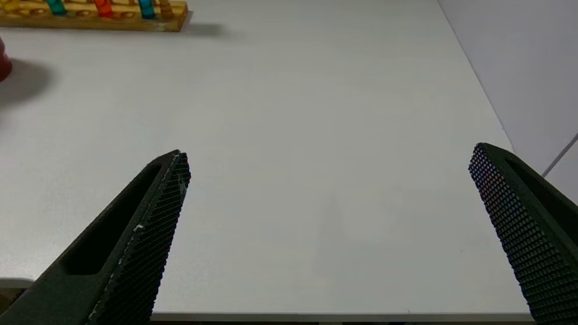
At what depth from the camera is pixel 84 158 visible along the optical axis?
37.1 centimetres

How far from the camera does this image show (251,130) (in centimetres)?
40.3

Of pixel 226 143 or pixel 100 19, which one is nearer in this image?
pixel 226 143

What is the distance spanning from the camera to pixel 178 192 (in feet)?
0.383

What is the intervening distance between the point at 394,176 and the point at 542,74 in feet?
0.565

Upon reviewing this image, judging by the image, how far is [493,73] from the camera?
1.462 feet

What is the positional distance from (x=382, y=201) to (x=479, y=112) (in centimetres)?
19.0

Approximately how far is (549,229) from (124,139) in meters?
0.380

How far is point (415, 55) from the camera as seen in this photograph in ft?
1.682

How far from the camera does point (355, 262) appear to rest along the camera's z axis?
0.301 m

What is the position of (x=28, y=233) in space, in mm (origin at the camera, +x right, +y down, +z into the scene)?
(-212, 58, 313)

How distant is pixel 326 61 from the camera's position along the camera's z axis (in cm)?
49.4

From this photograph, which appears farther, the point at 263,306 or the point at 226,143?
the point at 226,143

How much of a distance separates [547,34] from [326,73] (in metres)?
0.233

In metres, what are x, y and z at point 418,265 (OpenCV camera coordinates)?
(0.104, 0.083, 0.300)

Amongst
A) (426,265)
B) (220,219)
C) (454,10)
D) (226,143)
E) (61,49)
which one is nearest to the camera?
(426,265)

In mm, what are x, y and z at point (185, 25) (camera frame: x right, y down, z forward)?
(-144, -190, 540)

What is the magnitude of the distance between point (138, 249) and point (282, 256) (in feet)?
0.735

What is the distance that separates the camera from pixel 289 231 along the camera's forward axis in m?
0.319

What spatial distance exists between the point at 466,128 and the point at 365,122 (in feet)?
0.371

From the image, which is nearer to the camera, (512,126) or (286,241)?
(286,241)

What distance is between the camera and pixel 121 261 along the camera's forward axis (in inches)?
3.22

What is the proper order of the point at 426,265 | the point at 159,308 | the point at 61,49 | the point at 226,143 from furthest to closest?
the point at 61,49 → the point at 226,143 → the point at 426,265 → the point at 159,308
